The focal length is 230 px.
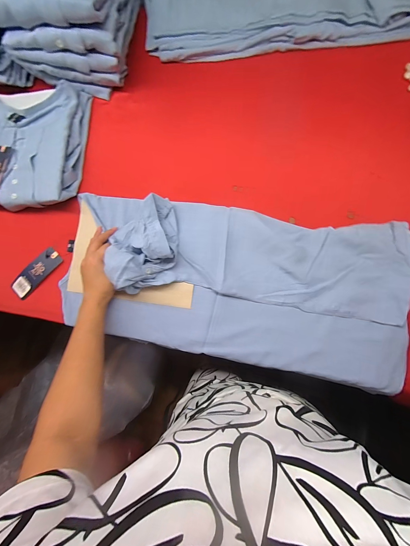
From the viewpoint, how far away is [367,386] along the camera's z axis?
1.234 ft

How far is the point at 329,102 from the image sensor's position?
18.47 inches

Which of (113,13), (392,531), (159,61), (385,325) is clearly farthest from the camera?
(159,61)

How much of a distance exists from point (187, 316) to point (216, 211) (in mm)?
202

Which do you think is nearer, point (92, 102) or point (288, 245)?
point (288, 245)

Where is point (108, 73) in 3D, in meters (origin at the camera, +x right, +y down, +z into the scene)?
(-0.194, -0.395, 0.463)

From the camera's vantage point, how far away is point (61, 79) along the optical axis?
48.0cm

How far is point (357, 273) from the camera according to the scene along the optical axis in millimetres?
383

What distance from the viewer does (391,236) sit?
38.1 cm

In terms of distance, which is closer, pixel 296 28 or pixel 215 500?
pixel 215 500

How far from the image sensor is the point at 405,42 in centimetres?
45.9

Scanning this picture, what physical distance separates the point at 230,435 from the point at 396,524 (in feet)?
0.415

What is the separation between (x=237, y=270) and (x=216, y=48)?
1.515 ft

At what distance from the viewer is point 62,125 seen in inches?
18.73

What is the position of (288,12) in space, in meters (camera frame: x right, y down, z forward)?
(0.155, -0.484, 0.446)

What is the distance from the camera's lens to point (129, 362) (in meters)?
0.967

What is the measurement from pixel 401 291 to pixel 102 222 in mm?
545

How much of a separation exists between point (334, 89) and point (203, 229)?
1.252 feet

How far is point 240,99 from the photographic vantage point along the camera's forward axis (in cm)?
48.8

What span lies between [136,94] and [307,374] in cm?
65.2

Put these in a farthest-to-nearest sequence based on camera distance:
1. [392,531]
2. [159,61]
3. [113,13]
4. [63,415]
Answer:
[159,61] > [113,13] > [63,415] > [392,531]

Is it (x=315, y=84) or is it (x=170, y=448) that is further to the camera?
(x=315, y=84)

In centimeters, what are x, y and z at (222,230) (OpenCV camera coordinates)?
(3.1, -7.5, 42.0)
